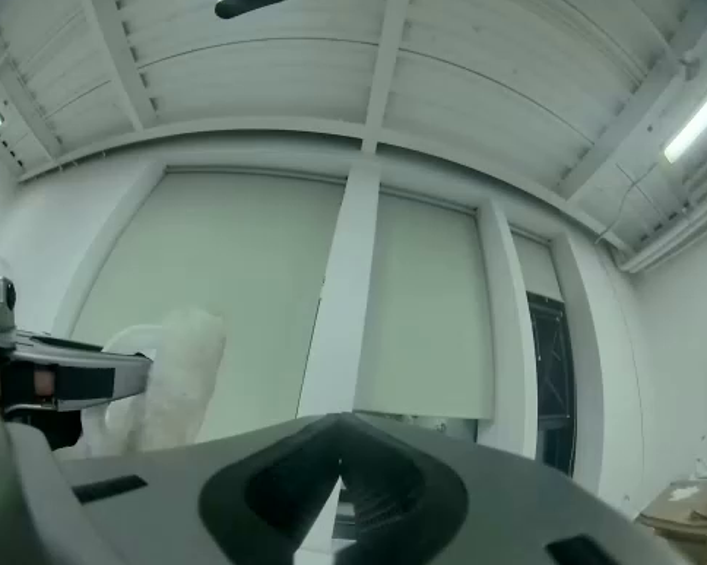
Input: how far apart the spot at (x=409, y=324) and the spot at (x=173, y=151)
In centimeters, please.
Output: approximately 212.4 cm
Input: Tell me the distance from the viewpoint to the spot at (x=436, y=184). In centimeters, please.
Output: approximately 147.0 cm
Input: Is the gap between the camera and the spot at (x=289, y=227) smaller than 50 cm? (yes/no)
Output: no
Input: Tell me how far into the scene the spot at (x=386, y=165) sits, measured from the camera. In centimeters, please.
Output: approximately 140.9 cm
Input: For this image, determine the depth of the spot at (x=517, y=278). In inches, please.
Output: approximately 43.7 in
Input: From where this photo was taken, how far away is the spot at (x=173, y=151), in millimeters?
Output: approximately 1310 mm
